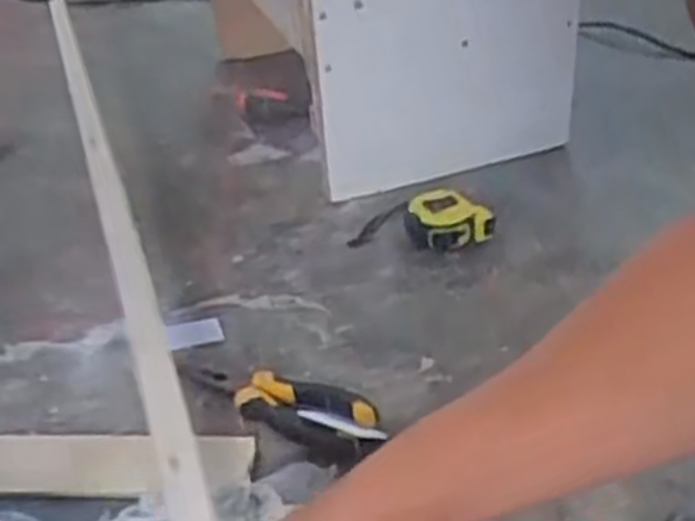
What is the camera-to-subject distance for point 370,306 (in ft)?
2.96

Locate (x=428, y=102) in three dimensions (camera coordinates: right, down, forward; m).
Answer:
(0.084, -0.161, 1.015)

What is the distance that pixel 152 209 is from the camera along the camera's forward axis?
101.3 cm

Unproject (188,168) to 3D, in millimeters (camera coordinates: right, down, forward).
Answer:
(-168, -97, 1098)

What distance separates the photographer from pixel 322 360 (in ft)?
2.76

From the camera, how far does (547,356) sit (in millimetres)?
454

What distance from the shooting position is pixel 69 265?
3.065ft

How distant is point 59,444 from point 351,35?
0.44 metres

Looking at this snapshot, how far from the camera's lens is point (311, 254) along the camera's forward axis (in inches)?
38.07

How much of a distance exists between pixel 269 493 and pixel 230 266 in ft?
1.03

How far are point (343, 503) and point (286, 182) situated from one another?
2.201 ft

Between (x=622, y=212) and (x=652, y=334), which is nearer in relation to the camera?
(x=652, y=334)

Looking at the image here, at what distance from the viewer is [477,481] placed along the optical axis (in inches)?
18.23

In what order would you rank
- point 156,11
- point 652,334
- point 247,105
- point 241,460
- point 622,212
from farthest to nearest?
point 156,11 → point 247,105 → point 622,212 → point 241,460 → point 652,334

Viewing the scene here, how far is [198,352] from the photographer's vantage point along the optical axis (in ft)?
2.80

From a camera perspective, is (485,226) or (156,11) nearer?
(485,226)

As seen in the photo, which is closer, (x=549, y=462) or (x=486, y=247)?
(x=549, y=462)

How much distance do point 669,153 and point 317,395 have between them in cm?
51.0

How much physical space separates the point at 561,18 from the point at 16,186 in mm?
593

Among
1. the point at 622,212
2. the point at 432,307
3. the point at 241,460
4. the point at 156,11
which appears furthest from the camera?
the point at 156,11

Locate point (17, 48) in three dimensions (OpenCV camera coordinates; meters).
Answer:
(-0.405, -0.262, 1.310)

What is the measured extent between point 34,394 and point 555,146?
24.31 inches

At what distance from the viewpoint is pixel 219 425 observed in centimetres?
77.2
